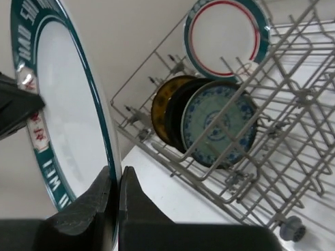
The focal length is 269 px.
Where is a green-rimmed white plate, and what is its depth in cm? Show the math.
Position in the image: (225, 33)
Endpoints: (188, 57), (262, 9)
Size in pixels = √((262 − 188)² + (57 − 9)²) = 88 px
Actual size ≈ 18.7 cm
Depth = focal length × actual size ÷ size in pixels = 269 × 18.7 ÷ 88 = 57.2 cm
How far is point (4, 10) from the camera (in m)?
0.584
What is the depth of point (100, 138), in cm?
19.0
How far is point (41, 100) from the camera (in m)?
0.259
